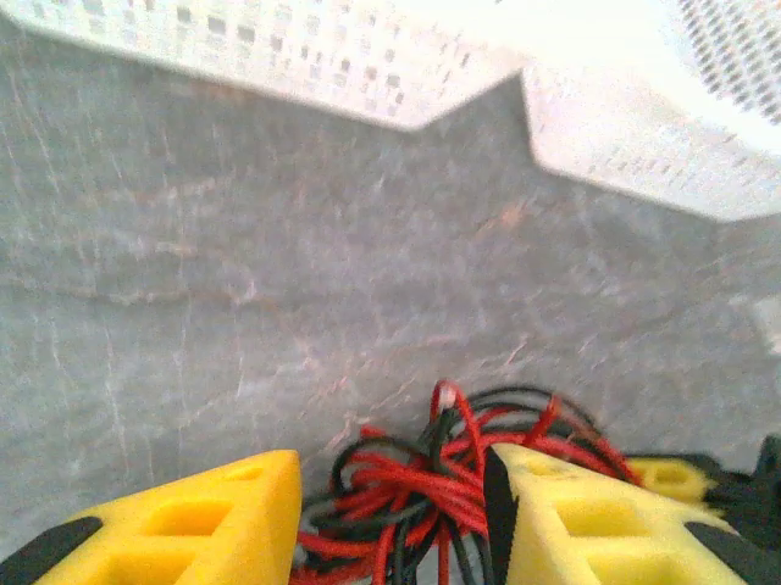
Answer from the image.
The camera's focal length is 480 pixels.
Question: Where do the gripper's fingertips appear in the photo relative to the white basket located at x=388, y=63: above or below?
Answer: below

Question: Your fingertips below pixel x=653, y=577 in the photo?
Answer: no

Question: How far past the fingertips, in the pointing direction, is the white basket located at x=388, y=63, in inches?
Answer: 5.8 inches

